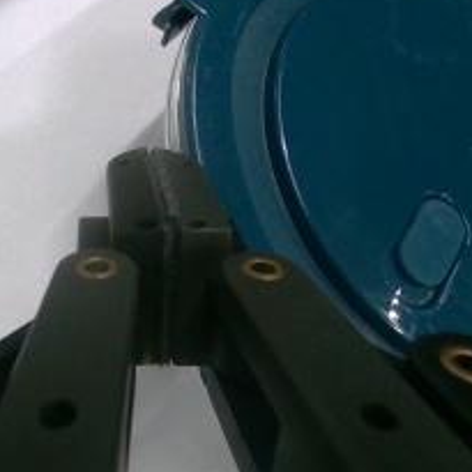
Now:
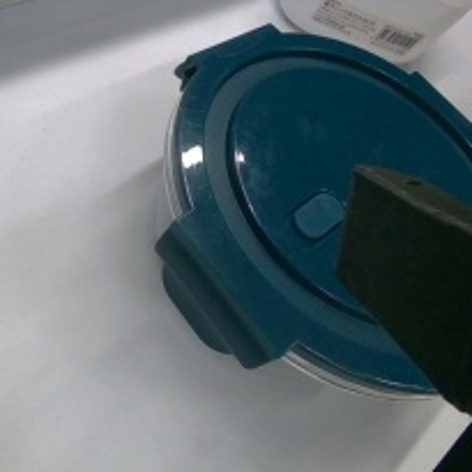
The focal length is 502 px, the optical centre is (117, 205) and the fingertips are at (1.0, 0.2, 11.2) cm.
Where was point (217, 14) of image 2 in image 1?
out of view
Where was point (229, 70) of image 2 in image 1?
[248, 4]
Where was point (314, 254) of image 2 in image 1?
[442, 319]
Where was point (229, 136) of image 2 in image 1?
[269, 114]
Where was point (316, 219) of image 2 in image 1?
[431, 253]
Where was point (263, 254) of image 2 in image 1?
[362, 326]
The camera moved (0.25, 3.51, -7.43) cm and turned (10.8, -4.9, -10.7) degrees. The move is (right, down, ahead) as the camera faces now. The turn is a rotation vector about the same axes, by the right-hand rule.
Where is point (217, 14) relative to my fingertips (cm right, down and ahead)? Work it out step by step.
In image 1: out of view, so can't triangulate
Depth ≈ 32.0 cm
Right of the camera = (x - centre x) × depth / focal length = (217 - 117) × 32.0 / 502 = 6.4 cm
Down from the camera = (y - centre y) × depth / focal length = (14 - 205) × 32.0 / 502 = -12.2 cm
From the fingertips = (right, down, depth) - fingertips = (6.4, -12.2, 32.0) - (1.0, 0.2, 11.2) = (5.4, -12.4, 20.8) cm
Would the fingertips close on that exact spot? no
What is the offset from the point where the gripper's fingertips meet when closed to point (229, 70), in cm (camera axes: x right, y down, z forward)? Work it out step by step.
In image 1: (248, 4)
Lens distortion: small
Without the rotation = (248, 4) rotated by (-10.8, 4.9, 10.7) degrees = (313, 133)
Disparity in x = 313 - 229 = 84 px
Pixels from centre = 313 - 117 = 196 px
Depth = (focal length × move right - pixels from centre × move ahead) / disparity = (502 × 0.25 - 196 × (-7.43)) / 84 = (125.5 - (-1456.28)) / 84 = 1581.78 / 84 = 18.8 cm
Right of the camera = (x - centre x) × depth / focal length = (229 - 117) × 18.8 / 502 = 4.2 cm
Down from the camera = (y - centre y) × depth / focal length = (70 - 205) × 18.8 / 502 = -5.1 cm
From the fingertips = (right, down, depth) - fingertips = (4.2, -5.1, 18.8) - (1.0, 0.2, 11.2) = (3.2, -5.3, 7.6) cm
Would the fingertips close on that exact spot? no
